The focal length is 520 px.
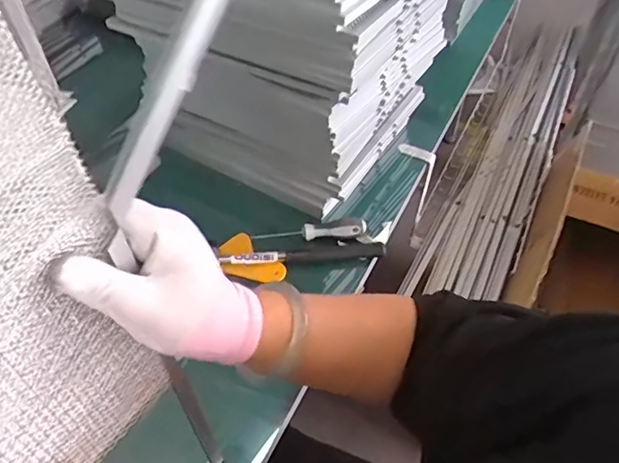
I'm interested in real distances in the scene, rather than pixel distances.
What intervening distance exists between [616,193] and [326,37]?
0.795 meters

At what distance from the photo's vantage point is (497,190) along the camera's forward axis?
3.318 feet

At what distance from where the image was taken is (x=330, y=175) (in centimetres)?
68.3

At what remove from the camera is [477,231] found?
1.055m

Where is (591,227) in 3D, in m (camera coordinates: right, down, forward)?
(0.548, -0.009, 1.004)

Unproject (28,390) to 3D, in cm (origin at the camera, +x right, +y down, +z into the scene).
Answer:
(-15.0, 8.5, 27.6)

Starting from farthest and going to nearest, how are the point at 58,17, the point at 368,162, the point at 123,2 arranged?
1. the point at 58,17
2. the point at 368,162
3. the point at 123,2

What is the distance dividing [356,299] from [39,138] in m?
0.267

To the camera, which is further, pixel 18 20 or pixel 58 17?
pixel 58 17

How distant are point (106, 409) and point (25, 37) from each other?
24.9 cm

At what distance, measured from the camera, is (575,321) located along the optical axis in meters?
0.315

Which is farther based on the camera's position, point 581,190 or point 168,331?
point 581,190

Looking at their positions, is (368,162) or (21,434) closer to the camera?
(21,434)

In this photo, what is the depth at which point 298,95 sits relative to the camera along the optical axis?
585 millimetres

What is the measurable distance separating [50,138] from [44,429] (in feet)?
0.555

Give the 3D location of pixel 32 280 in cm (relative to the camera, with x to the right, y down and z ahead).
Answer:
(-13.8, 2.4, 25.6)

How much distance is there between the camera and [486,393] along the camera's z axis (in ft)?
1.064

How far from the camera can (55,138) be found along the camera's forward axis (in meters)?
0.238

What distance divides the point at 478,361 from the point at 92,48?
115.4 cm

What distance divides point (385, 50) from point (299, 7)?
0.502 feet

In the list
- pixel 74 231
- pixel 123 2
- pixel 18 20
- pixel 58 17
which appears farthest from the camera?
pixel 58 17

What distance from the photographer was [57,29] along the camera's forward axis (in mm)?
1138

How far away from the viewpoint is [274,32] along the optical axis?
54.4 cm
